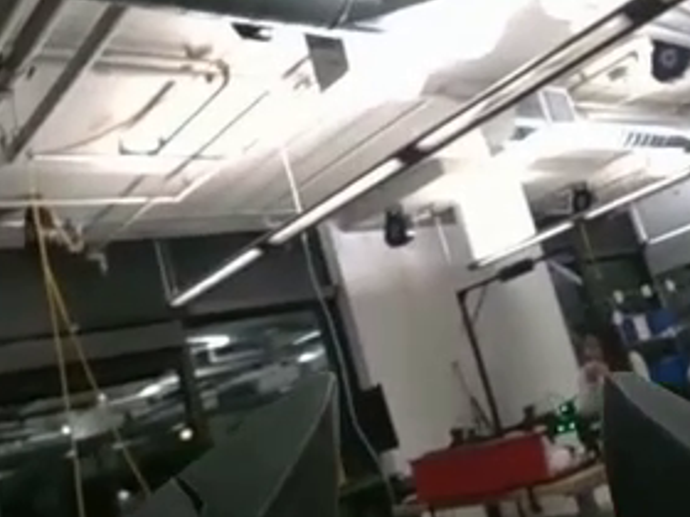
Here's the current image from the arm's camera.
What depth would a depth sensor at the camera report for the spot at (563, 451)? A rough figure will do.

3.7 m

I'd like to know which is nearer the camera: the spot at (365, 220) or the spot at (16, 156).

the spot at (16, 156)

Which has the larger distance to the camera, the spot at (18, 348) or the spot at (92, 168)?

the spot at (18, 348)

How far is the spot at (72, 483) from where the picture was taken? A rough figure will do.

5.1 m

